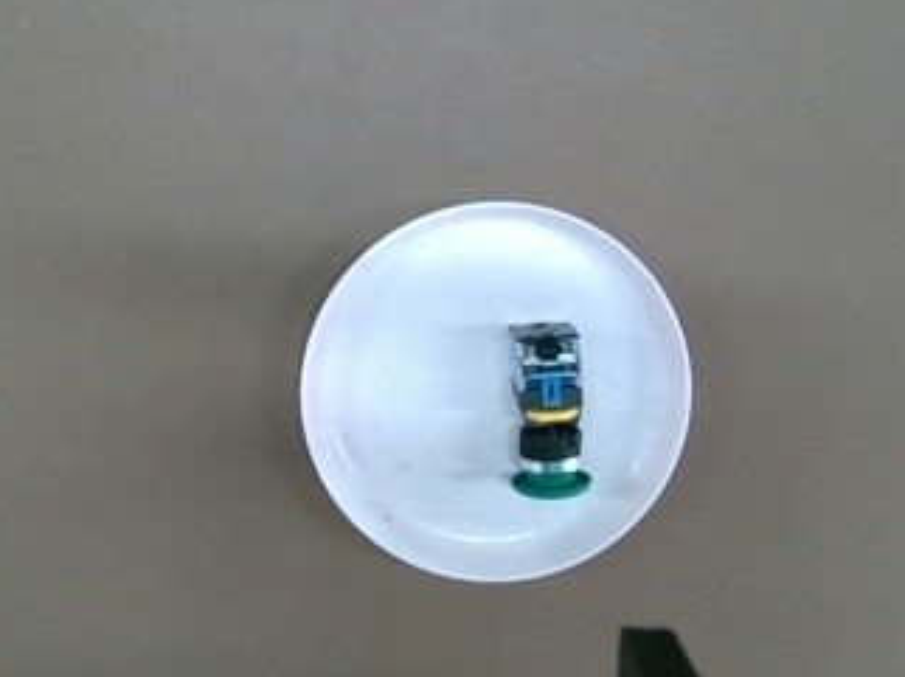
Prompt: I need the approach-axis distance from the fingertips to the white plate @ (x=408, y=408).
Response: 14.2 in.

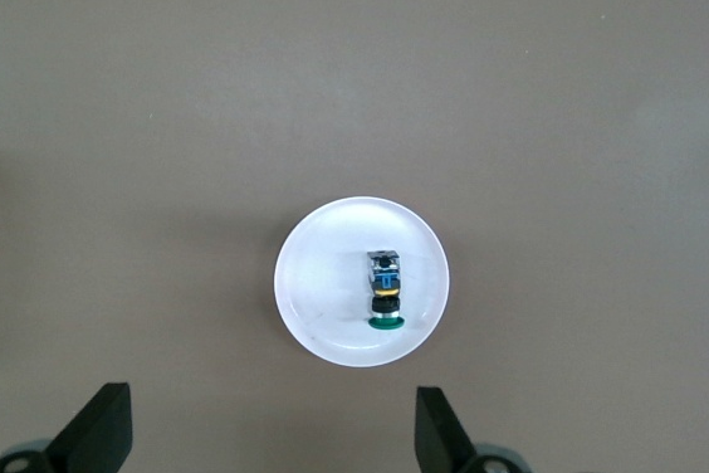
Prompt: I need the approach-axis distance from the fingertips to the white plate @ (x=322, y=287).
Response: 14.2 in.

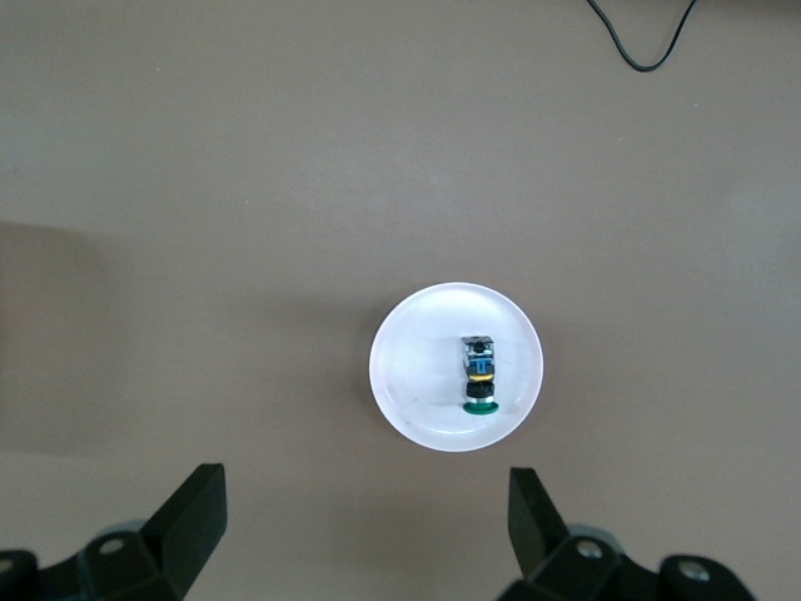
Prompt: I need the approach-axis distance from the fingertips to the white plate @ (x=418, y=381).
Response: 14.2 in.

